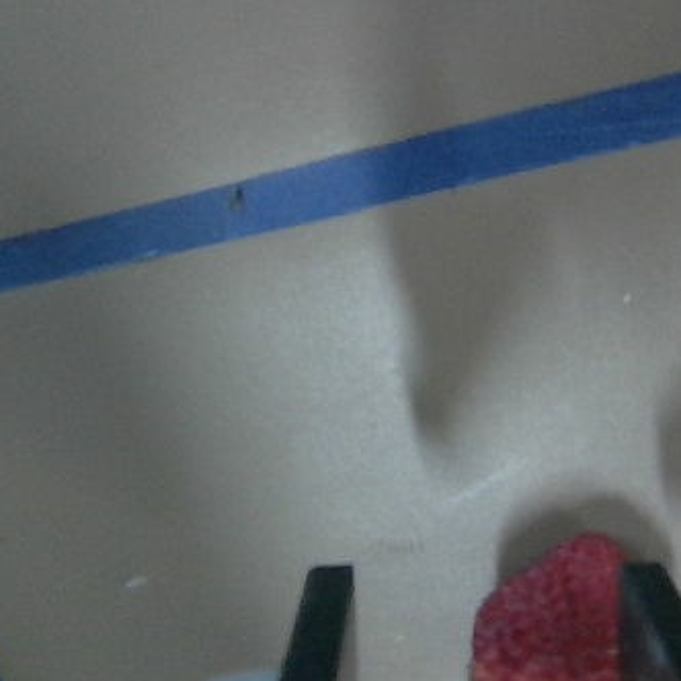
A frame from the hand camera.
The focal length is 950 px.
fingertip distance (the small red strawberry): 1.3 cm
